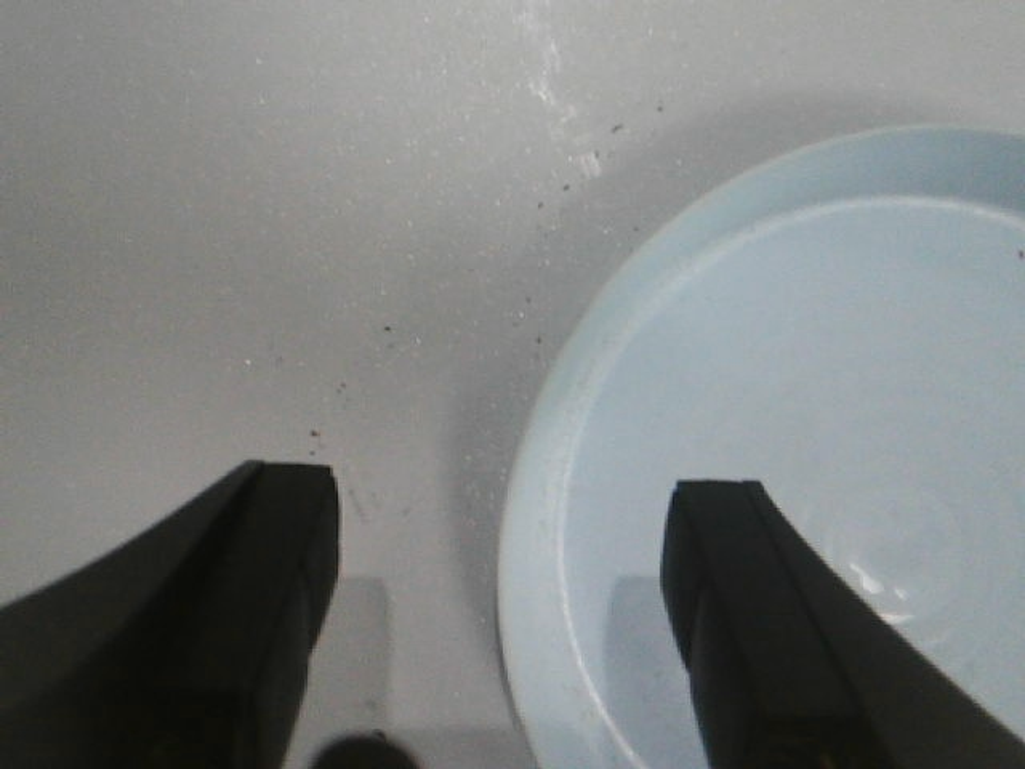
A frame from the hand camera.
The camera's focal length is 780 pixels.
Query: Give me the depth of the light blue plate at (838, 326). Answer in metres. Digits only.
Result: 0.182
